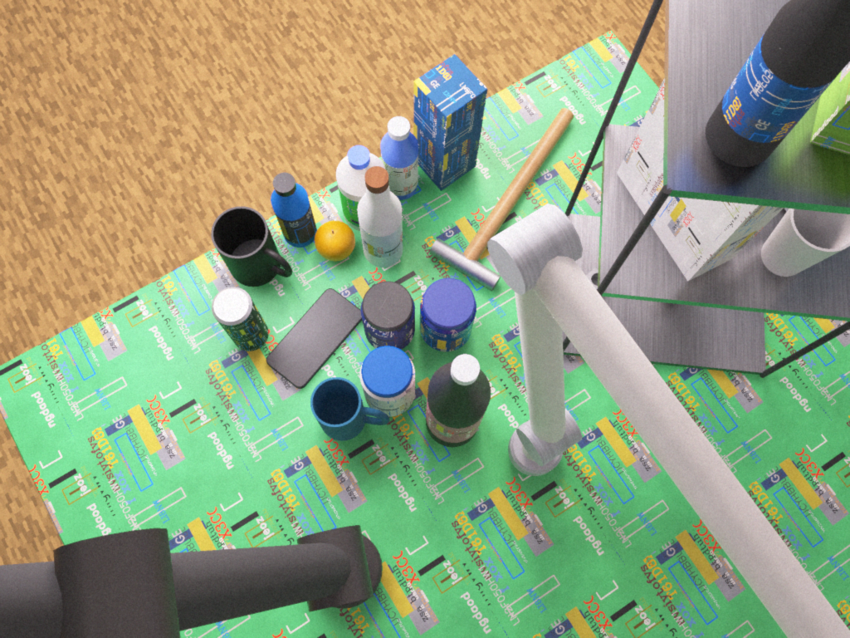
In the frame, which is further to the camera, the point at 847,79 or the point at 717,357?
the point at 717,357

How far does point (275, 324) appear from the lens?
117.2 centimetres

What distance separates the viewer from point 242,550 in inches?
27.26

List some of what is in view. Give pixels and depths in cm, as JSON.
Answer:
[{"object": "jar", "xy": [388, 380], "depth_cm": 101.6}, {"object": "bottle", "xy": [380, 220], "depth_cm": 105.7}]

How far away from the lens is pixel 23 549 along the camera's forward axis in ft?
6.074

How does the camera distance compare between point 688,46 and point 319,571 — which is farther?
point 319,571

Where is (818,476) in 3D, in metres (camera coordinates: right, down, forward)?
(0.551, 0.220, 1.115)

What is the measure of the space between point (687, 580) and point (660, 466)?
15.3 cm

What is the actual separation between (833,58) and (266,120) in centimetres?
185.7

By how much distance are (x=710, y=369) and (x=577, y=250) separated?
0.580 m

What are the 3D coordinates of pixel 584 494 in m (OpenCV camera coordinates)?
(0.221, 0.243, 1.103)

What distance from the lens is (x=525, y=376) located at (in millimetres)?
858

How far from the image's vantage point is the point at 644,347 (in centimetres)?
115.7

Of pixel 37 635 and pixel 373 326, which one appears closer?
pixel 37 635

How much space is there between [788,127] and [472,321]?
53.0 cm

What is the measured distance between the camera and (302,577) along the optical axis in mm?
760

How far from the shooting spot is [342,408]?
3.710 ft

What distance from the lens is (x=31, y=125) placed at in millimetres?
2194
